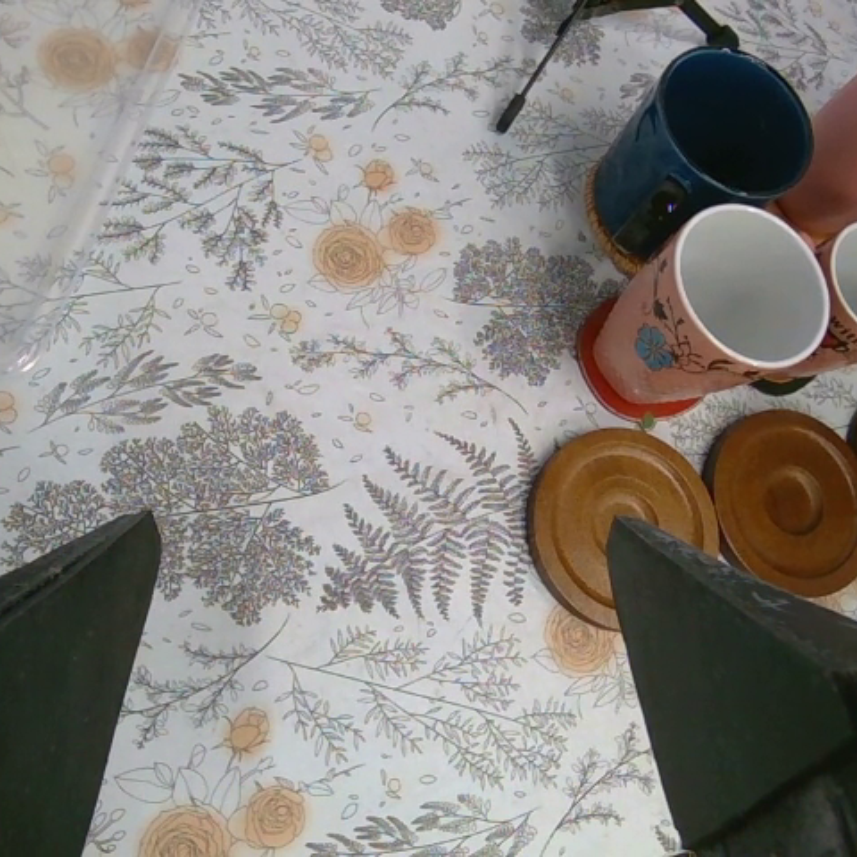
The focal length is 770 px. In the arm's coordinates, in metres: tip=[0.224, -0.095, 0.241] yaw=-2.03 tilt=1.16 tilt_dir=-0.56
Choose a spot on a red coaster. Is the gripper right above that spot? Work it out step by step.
Red coaster: at (625, 409)
Going straight down, the gripper lands at: (274, 605)
Offset right in the image ≈ 0.191 m
Offset up in the image ≈ 0.111 m
Image right, in the arm's axes = (cos(yaw), sin(yaw)) = (cos(-2.03), sin(-2.03)) = (-0.443, -0.896)
Image up, in the arm's axes = (-sin(yaw), cos(yaw)) = (0.896, -0.443)
Move = offset right · image right + offset up · image up = 0.191 · (-0.443, -0.896) + 0.111 · (0.896, -0.443) = (0.015, -0.220) m
Target = tip + move = (0.224, -0.095) + (0.015, -0.220) = (0.239, -0.315) m
Distance to move = √(0.015² + (-0.220)²) = 0.221 m
Lined up (within 0.02 m)? 0.221 ≥ 0.02, so no
